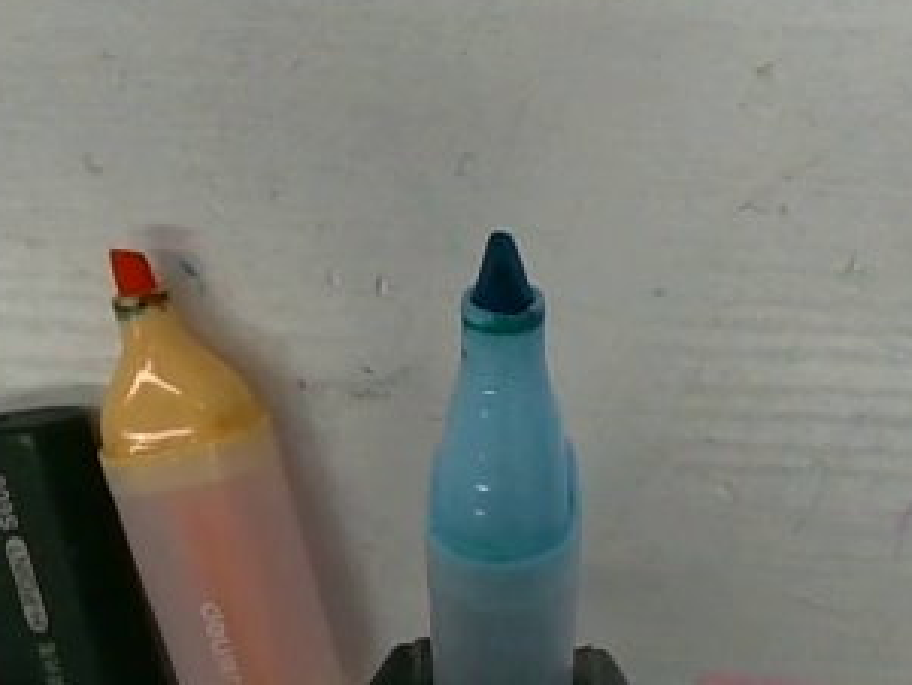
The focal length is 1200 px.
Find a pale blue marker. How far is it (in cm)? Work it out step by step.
Pixel: (501, 547)
Edges: (431, 631), (574, 631)
Size in the image = 574 − 431 = 143 px
Real size ≈ 1.3 cm
Distance = focal length × real size / size in the image = 1200 × 1.3 / 143 = 10.9 cm
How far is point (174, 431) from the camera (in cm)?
15.5
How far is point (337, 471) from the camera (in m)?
0.17
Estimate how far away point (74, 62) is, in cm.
15.2
